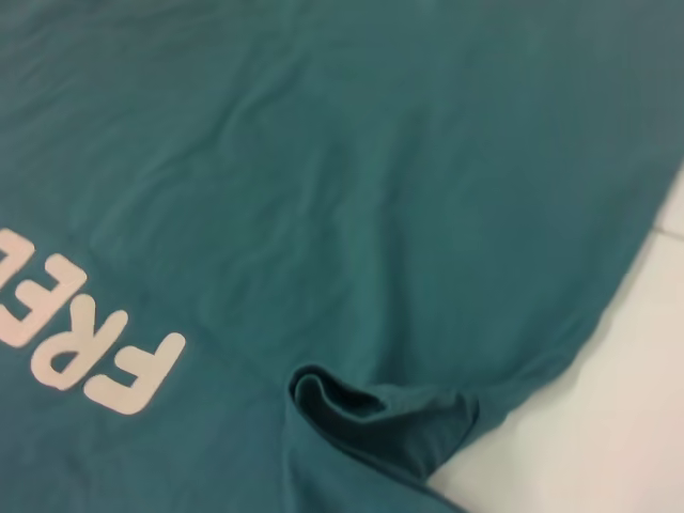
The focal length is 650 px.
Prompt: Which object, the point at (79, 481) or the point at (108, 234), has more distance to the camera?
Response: The point at (108, 234)

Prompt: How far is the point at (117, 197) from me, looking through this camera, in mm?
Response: About 396 millimeters

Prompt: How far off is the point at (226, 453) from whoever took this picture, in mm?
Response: About 296 millimeters

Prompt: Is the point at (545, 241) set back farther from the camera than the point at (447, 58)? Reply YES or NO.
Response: NO

